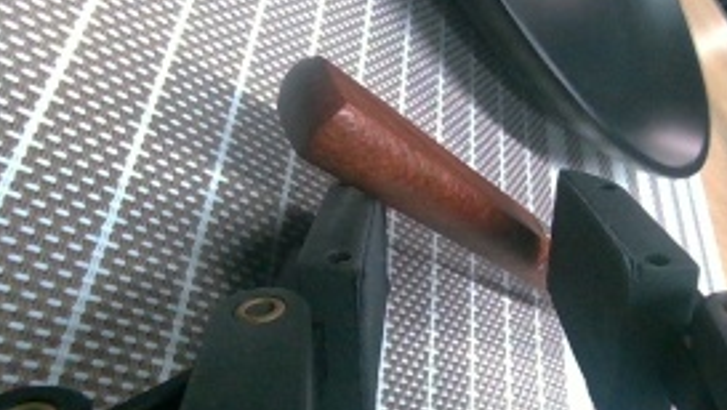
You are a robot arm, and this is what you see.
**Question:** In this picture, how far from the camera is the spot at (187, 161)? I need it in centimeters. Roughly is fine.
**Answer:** 9 cm

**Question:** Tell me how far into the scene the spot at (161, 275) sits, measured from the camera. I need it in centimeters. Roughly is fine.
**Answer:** 8 cm

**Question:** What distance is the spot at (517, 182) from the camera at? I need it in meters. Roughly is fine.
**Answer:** 0.16 m

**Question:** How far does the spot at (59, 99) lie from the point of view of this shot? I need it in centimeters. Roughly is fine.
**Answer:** 8 cm

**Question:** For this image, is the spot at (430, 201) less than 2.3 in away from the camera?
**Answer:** no

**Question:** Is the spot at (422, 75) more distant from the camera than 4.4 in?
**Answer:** yes

